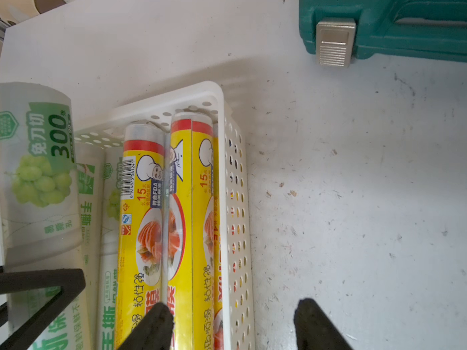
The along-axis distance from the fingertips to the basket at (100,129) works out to 7.3in.
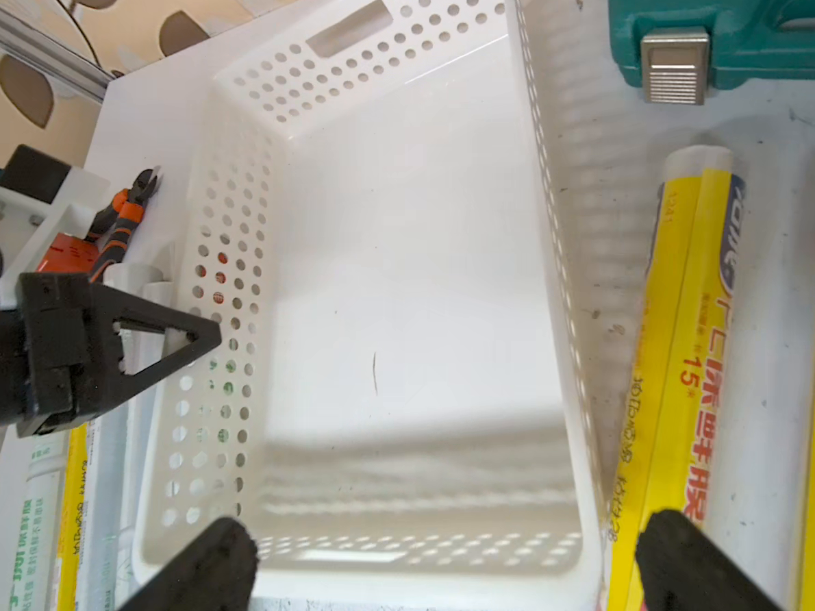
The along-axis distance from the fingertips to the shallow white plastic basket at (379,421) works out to 6.7in.
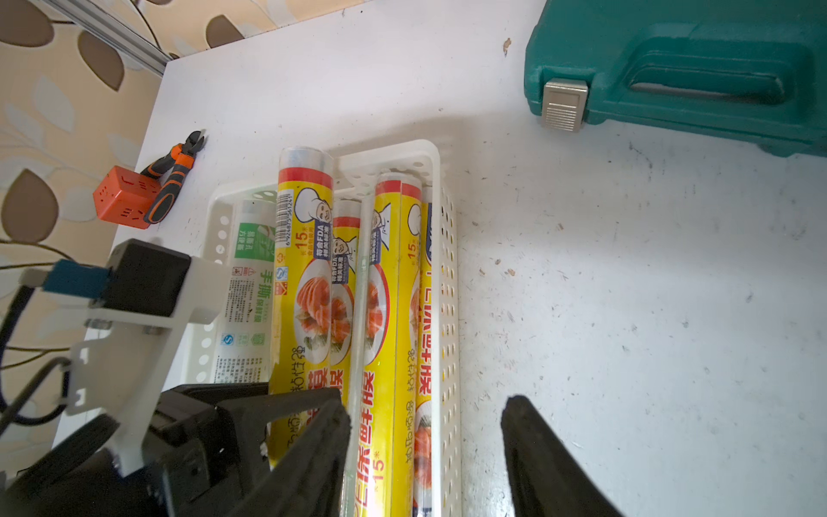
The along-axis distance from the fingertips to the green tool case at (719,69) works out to 6.4in.
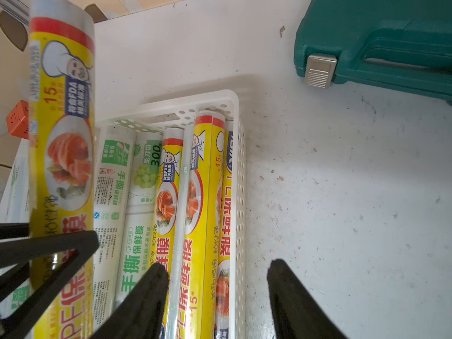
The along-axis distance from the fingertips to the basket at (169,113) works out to 7.7in.
